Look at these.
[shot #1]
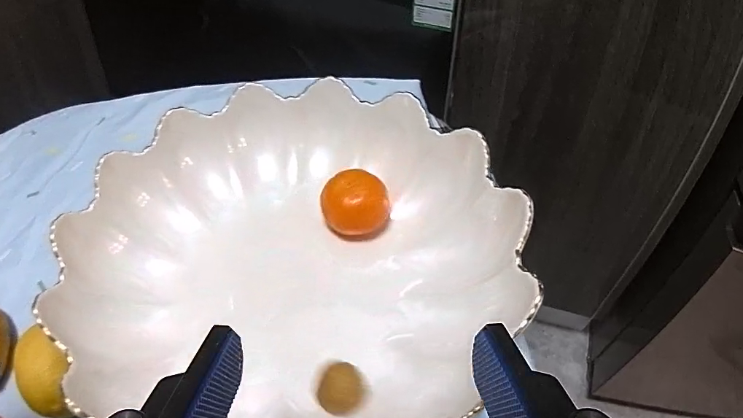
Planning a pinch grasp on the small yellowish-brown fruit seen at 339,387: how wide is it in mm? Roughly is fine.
27 mm
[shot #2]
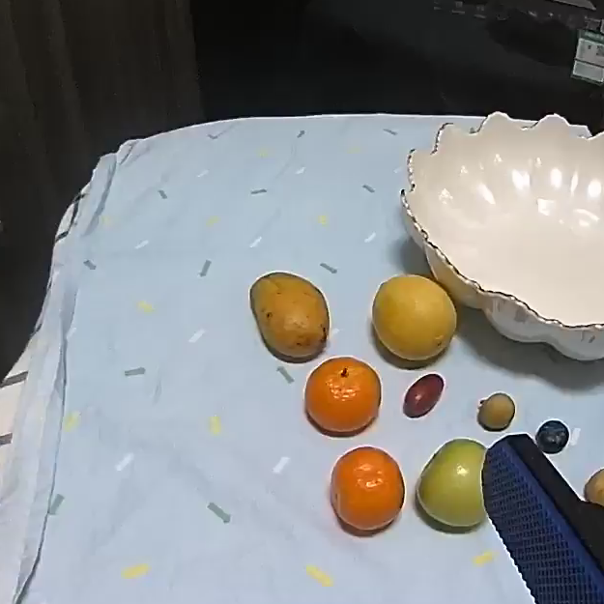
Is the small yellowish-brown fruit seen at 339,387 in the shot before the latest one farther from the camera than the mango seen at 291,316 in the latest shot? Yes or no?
No
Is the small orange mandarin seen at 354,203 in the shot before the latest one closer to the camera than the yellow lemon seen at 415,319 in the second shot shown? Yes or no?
Yes
